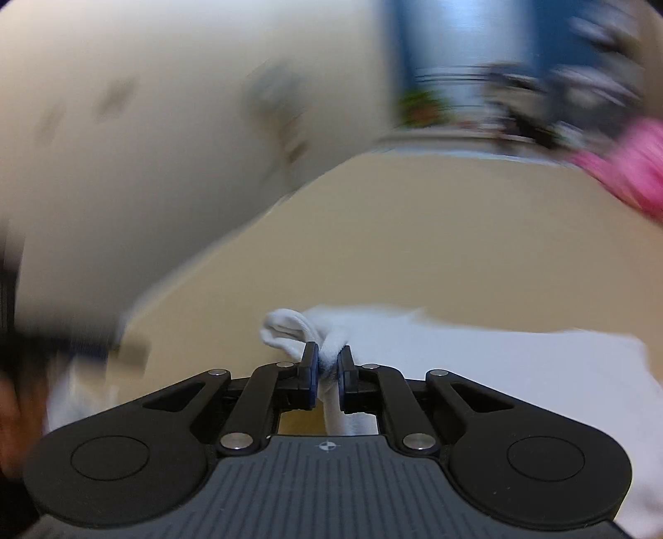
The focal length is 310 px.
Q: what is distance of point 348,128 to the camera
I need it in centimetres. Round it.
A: 203 cm.
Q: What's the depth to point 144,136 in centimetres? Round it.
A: 128 cm.
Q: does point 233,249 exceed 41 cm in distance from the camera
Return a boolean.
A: True
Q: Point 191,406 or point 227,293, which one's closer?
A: Point 191,406.
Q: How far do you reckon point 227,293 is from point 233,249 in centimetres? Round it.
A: 20 cm.
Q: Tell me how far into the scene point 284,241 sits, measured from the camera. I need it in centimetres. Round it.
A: 72 cm.
